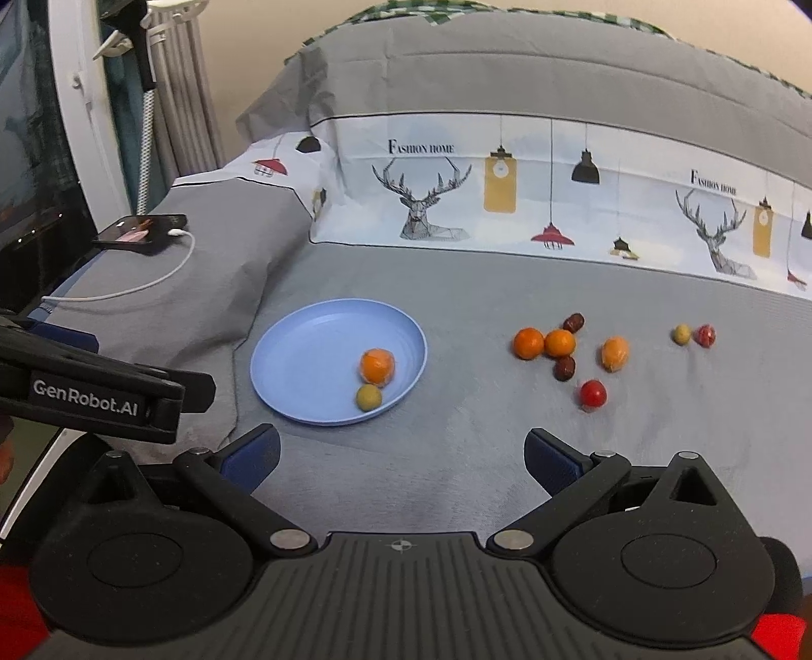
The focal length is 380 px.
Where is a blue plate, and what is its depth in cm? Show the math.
Location: (315, 356)
Edge pixels: (249, 362), (426, 362)
Size in pixels = 426 − 249 = 177 px
Physical size ≈ 19.6 cm
Distance = focal length × physical size ÷ size in pixels = 380 × 19.6 ÷ 177 = 42.1 cm
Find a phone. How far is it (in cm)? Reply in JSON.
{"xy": [142, 229], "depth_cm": 38.4}
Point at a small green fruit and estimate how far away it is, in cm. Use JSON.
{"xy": [368, 397], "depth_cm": 36.5}
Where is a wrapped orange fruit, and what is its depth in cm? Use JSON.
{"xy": [377, 367], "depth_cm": 38.0}
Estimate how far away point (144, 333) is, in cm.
31.5
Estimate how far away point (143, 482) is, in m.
0.07
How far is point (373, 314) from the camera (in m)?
0.47
